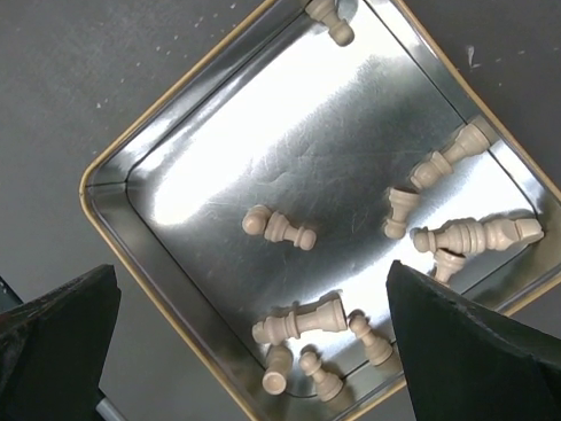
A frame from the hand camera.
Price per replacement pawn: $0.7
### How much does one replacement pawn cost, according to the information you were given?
$0.7 per pawn

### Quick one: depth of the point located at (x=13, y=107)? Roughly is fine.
28 cm.

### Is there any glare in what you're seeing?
Yes, bright light reflects off the shiny metal surface.

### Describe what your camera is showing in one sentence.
A shiny metal tray with light wooden chess pieces scattered in it sits on a dark grey surface, with the dark fingers of my gripper at the lower edges of the view.

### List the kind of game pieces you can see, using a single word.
Chessmen

